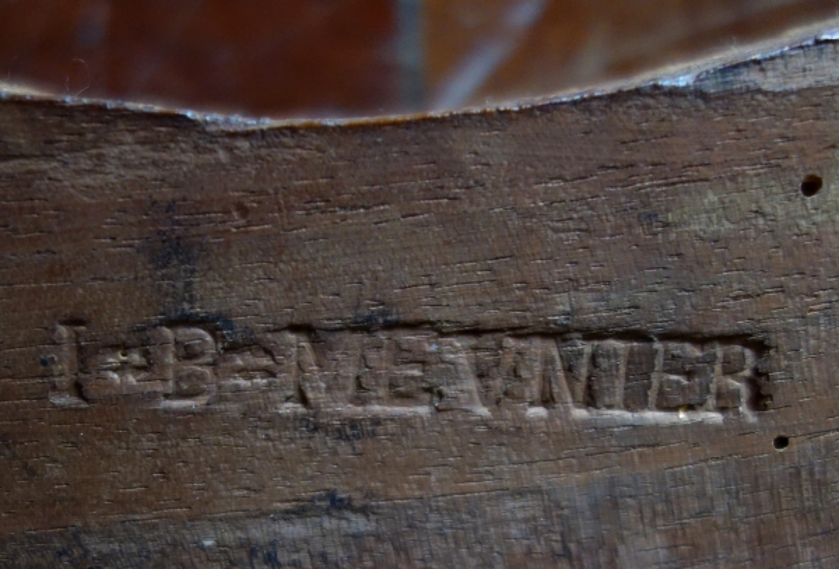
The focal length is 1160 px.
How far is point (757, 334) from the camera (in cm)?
6.4
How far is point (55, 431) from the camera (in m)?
0.063
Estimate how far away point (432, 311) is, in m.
0.063
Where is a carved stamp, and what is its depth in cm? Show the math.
Pixel: (410, 369)
Edges: (46, 358), (757, 375)
Apparent span = sqrt((757 - 46)**2 + (375 - 358)**2) = 711 px
True span ~ 3.9 cm
Distance from the camera = focal length * true span / apparent span = 1160 * 3.9 / 711 = 6.4 cm
